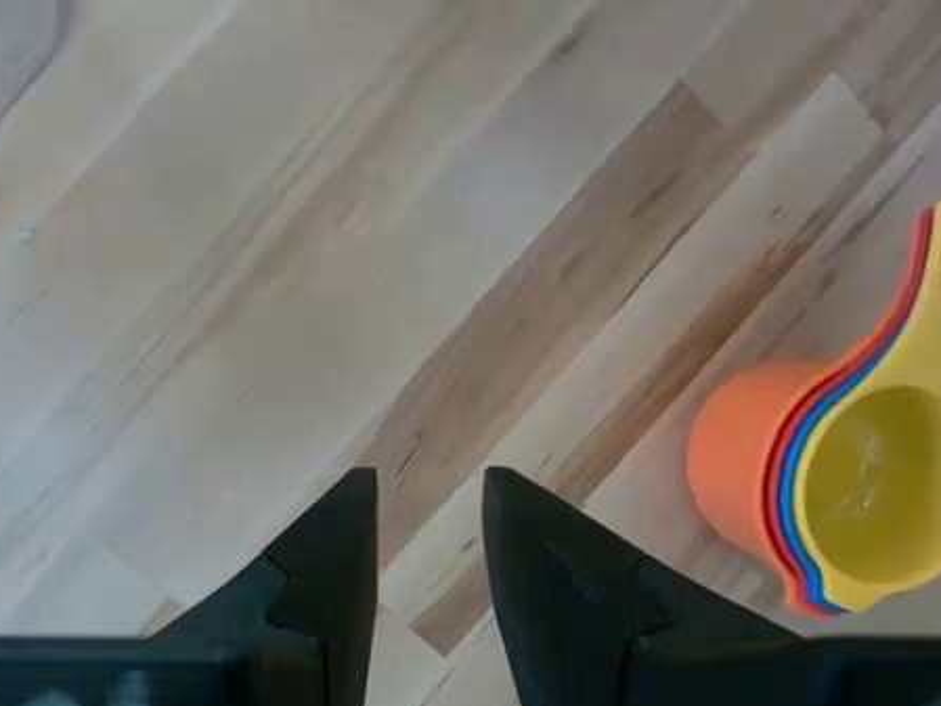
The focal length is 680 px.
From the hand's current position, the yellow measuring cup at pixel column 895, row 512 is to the right.
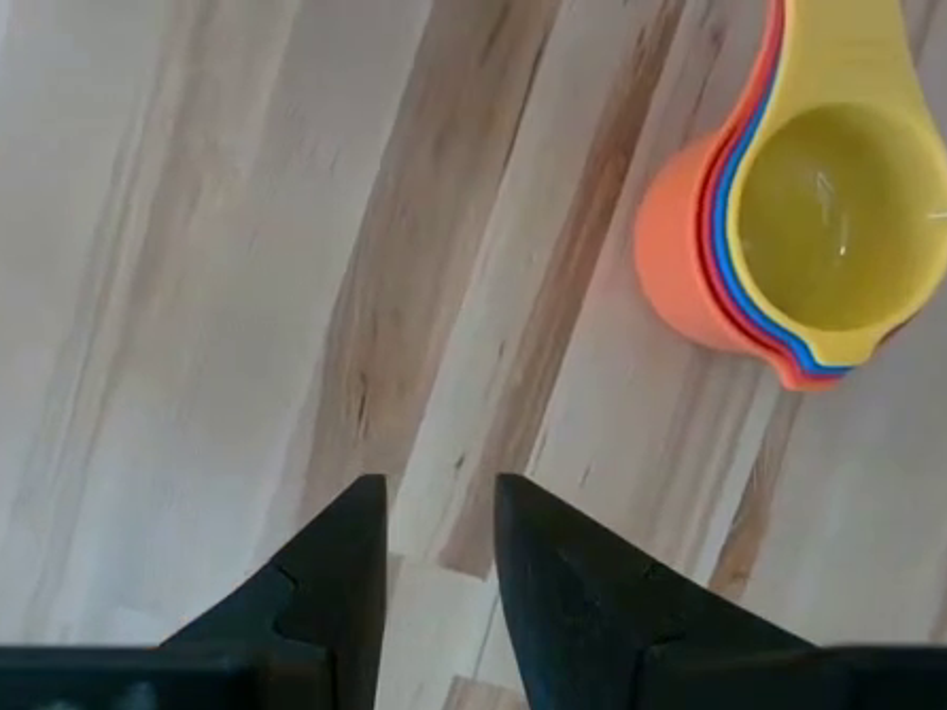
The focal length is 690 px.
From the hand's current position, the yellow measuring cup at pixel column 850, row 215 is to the right.
